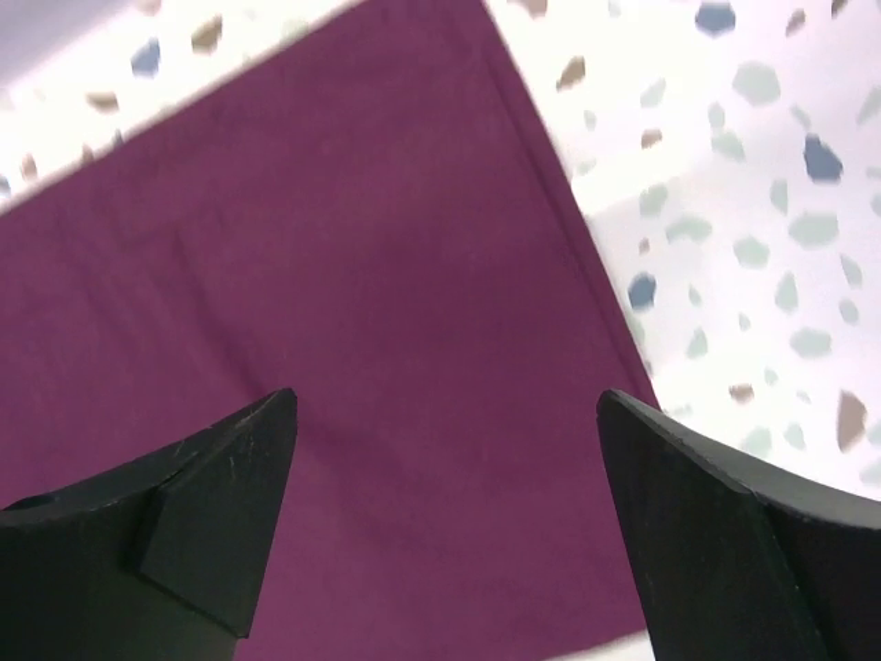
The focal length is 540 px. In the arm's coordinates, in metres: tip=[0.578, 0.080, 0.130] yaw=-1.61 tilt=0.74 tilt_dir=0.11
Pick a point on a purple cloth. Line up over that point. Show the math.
Purple cloth: pixel (350, 230)
Going straight down, the gripper lands at: (479, 345)
Error right in the picture ≈ -0.060 m
Error up in the picture ≈ 0.053 m
Picture right, in the arm's axes = (cos(yaw), sin(yaw)) = (cos(-1.61), sin(-1.61)) = (-0.039, -0.999)
Picture up, in the arm's axes = (-sin(yaw), cos(yaw)) = (0.999, -0.039)
Move = error right × picture right + error up × picture up = -0.060 × (-0.039, -0.999) + 0.053 × (0.999, -0.039) = (0.055, 0.058) m
Goal = tip + move = (0.578, 0.080) + (0.055, 0.058) = (0.633, 0.138) m
Distance to move = √(0.055² + 0.058²) = 0.080 m
Lined up to begin with (within 0.02 m)? 0.080 ≥ 0.02, so no
